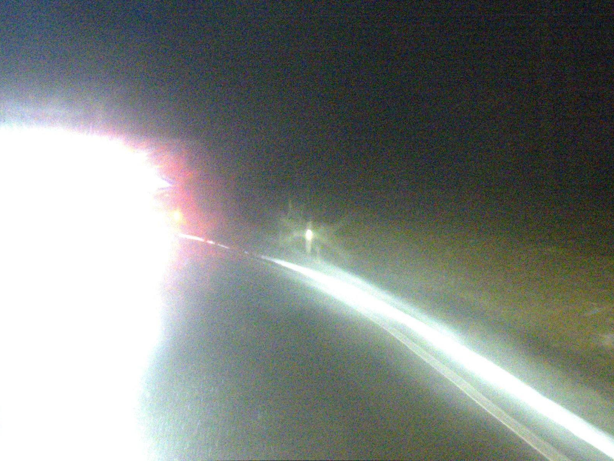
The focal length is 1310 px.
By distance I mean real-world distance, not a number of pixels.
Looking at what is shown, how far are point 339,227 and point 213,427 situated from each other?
3082cm

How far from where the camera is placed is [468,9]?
32627 millimetres

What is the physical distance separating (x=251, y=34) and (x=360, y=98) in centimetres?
713

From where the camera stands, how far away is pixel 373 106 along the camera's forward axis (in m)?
44.7

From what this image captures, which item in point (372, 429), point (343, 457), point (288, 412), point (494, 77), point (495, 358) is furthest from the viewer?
point (494, 77)

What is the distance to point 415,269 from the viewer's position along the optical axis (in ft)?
86.5

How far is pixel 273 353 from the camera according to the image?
14.1m

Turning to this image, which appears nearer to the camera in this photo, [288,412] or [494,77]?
[288,412]

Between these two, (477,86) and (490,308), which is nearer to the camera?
(490,308)

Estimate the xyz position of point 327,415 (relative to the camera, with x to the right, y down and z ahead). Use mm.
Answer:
(157, 1393, 9962)

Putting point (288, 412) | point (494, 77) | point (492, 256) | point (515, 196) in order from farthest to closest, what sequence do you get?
point (494, 77)
point (515, 196)
point (492, 256)
point (288, 412)

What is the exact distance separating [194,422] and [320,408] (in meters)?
1.25

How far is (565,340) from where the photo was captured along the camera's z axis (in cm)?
1498

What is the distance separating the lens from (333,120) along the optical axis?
50.4m

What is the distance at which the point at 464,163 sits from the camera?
32586 mm

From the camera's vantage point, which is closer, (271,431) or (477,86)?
(271,431)

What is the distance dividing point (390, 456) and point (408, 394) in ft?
10.0

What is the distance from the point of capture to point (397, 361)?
1381 centimetres

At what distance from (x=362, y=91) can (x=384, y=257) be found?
665 inches

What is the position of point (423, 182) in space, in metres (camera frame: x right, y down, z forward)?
(3.29, -1.34, 37.08)

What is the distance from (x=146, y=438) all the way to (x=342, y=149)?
138 feet

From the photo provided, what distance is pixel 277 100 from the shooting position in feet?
179

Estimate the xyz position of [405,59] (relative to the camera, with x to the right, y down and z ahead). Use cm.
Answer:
(292, -504, 3895)
